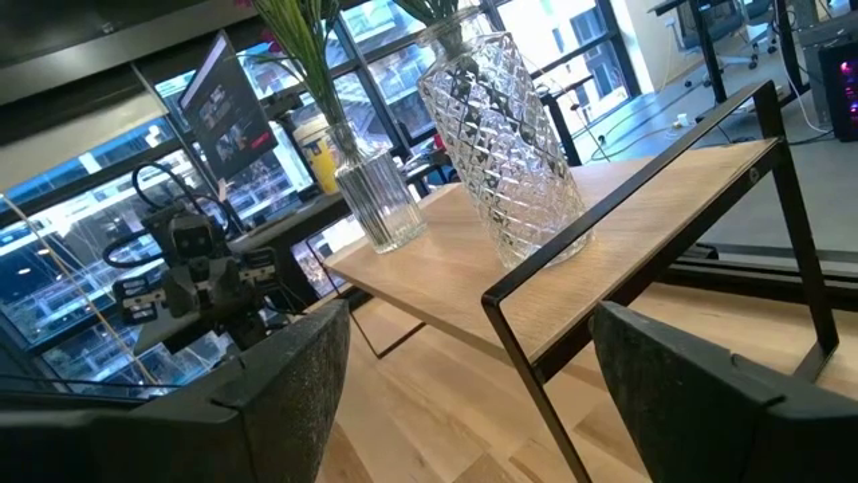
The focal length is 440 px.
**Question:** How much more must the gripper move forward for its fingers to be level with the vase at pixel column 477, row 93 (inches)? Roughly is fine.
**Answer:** Roughly 5 inches

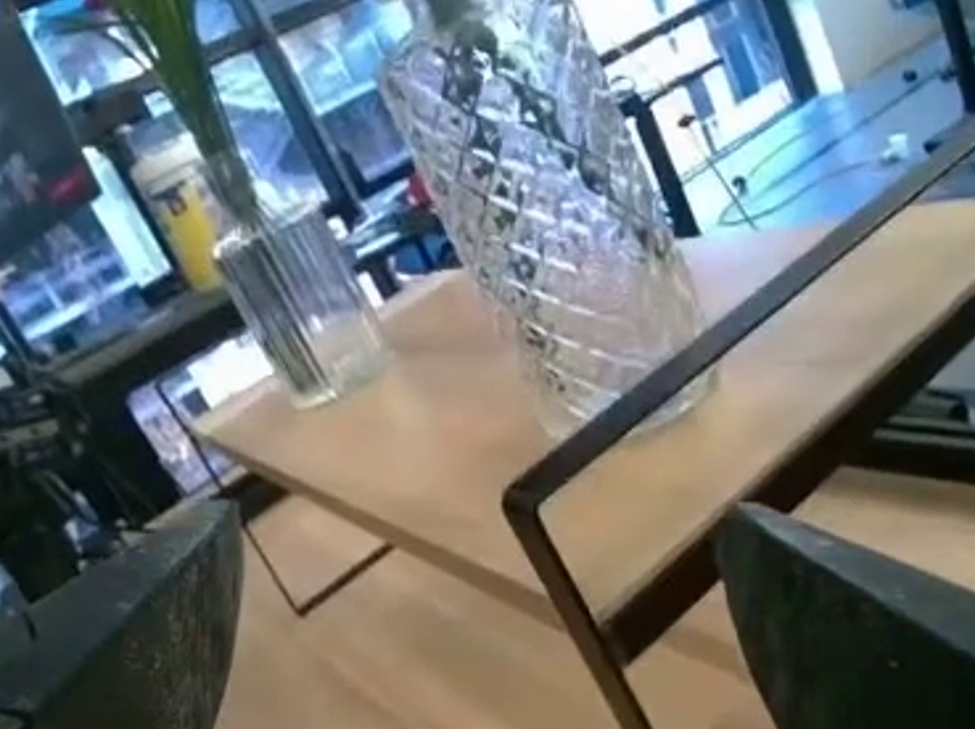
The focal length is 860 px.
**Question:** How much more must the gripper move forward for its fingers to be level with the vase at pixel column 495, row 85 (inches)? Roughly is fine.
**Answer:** Roughly 5 inches

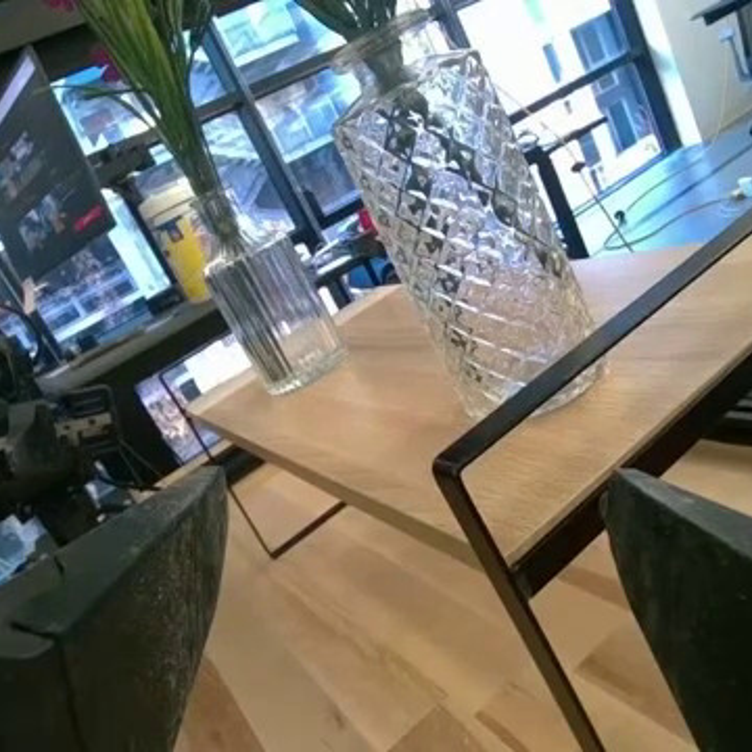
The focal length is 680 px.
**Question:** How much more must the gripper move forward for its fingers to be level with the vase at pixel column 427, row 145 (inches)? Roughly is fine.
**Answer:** Roughly 5 inches

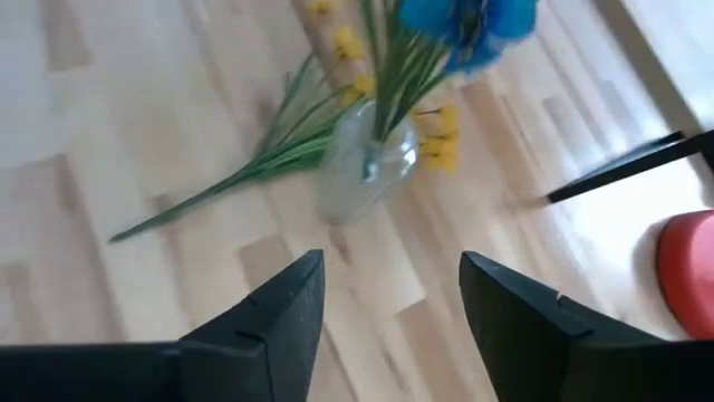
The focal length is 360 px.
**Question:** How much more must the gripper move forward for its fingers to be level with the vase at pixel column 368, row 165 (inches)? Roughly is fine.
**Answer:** Roughly 4 inches

